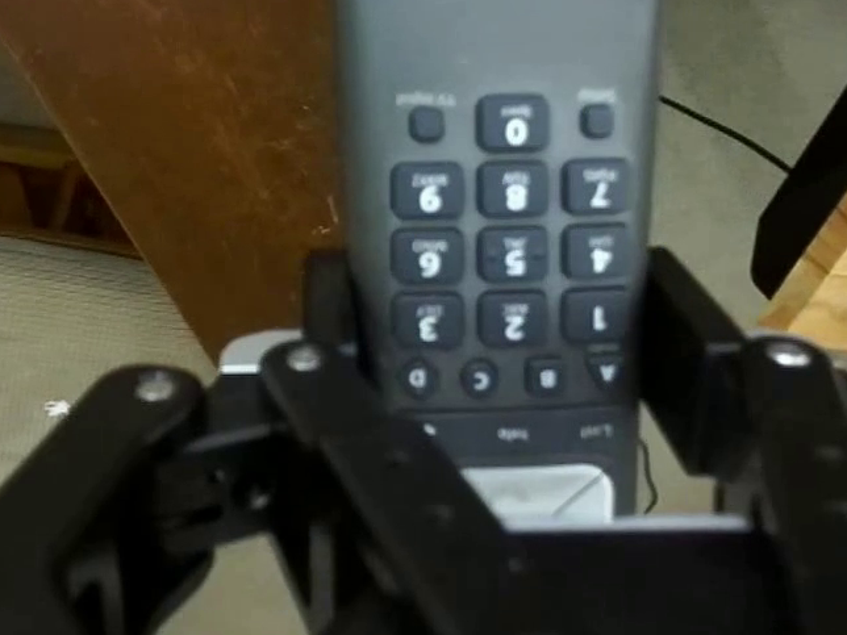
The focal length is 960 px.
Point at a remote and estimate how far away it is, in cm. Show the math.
Location: (499, 34)
Endpoints: (347, 247), (648, 243)
Apparent size = √((648 - 347)² + (247 - 243)²) = 301 px
Real size ≈ 4.6 cm
Distance = focal length × real size / apparent size = 960 × 4.6 / 301 = 14.7 cm
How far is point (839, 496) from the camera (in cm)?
9.1
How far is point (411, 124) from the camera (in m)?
0.140
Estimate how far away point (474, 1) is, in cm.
13.6
